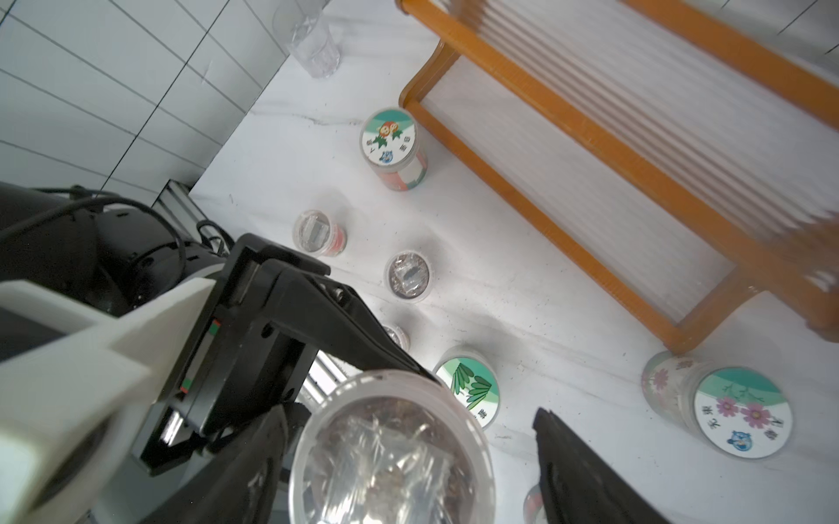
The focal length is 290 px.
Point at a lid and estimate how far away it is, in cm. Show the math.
Location: (389, 133)
Endpoints: (388, 108), (388, 165)
Span in the image = 165 - 108 = 57 px
Real span: about 7.6 cm
Depth = focal length * real span / span in the image = 290 * 7.6 / 57 = 38.7 cm
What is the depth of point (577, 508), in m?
0.074
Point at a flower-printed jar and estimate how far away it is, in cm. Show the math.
Location: (726, 405)
Endpoints: (697, 435), (738, 366)
Span in the image = sqrt((738 - 697)^2 + (435 - 366)^2) = 80 px
Real span: about 7.4 cm
Depth = focal length * real span / span in the image = 290 * 7.4 / 80 = 26.8 cm
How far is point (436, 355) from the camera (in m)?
0.431
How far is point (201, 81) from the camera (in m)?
0.535
